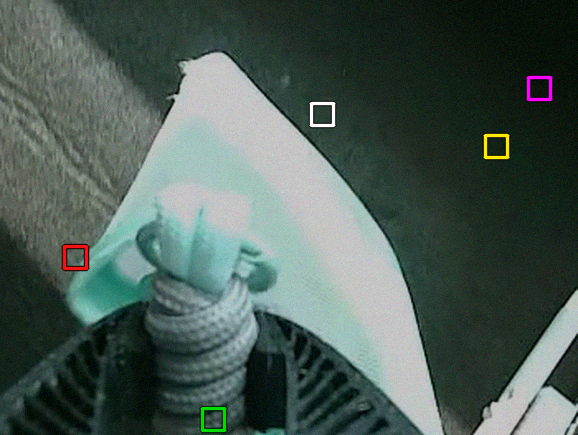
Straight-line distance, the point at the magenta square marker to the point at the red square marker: 9.8 in.
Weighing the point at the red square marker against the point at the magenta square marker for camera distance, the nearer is the point at the red square marker.
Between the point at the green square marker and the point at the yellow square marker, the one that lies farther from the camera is the point at the yellow square marker.
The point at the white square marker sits 14.5 in from the camera.
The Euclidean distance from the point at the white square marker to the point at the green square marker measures 10.0 in.
